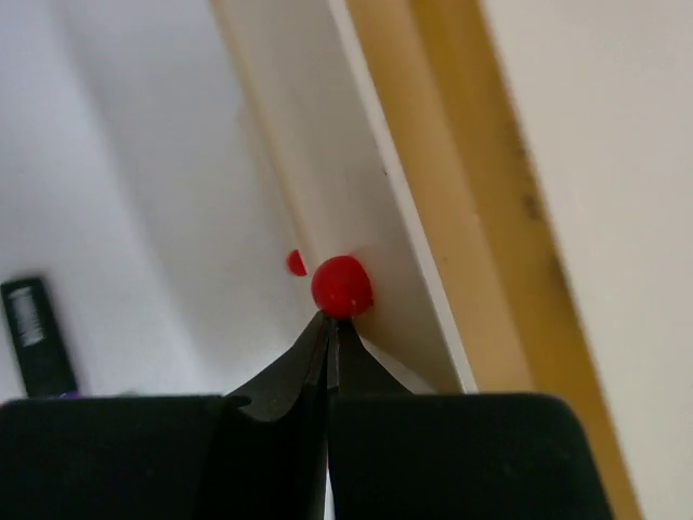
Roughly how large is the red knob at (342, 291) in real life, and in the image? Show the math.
Actual size ~ 1.9 cm
Opposite edges: (327, 260), (355, 317)
Size in the image = sqrt((355 - 327)**2 + (317 - 260)**2) = 64 px
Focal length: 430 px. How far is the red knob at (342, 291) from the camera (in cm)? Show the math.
Depth = focal length * actual size / size in the image = 430 * 1.9 / 64 = 12.8 cm
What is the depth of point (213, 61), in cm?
31.1
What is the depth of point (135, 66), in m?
0.288
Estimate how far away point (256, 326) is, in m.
0.317
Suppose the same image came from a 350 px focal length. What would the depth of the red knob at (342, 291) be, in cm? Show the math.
Depth = focal length * actual size / size in the image = 350 * 1.9 / 64 = 10.4 cm
